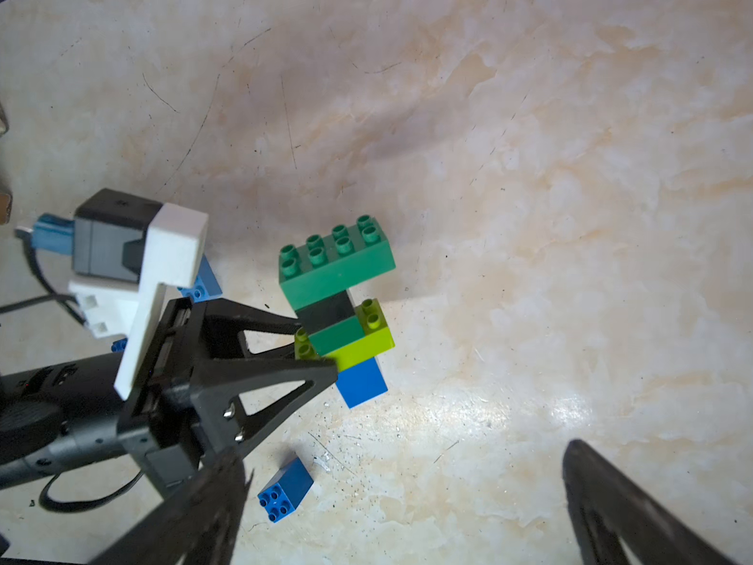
### how far is the small blue brick seen at (286, 489) in front of gripper along the direction its pointing
140 mm

### Horizontal alignment with the small blue brick seen at (286, 489) requires moving which way, left or right?
Left

### wrist cam: the small blue brick seen at (286, 489) above or below the jaws' center line, how far
236 mm down

